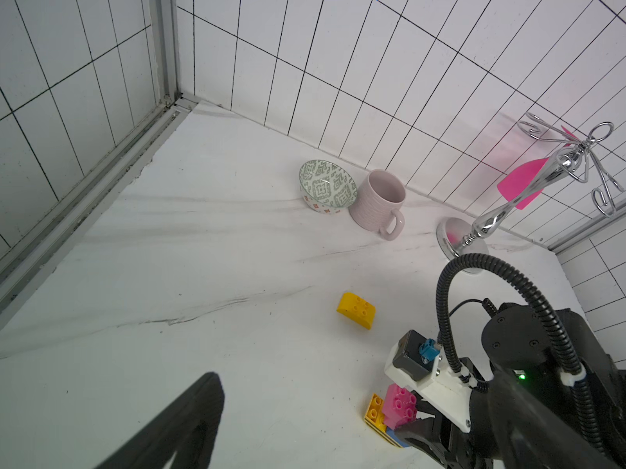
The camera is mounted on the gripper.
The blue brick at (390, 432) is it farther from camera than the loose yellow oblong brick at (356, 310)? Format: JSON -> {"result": false}
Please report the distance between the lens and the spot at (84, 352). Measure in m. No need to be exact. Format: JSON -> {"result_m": 0.31}
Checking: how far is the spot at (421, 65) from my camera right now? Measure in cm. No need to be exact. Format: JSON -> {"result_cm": 49}
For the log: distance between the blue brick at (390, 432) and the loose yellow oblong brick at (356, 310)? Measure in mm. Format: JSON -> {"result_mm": 155}
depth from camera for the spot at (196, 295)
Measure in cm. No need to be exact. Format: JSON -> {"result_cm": 38}
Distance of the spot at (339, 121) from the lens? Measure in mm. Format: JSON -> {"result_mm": 592}
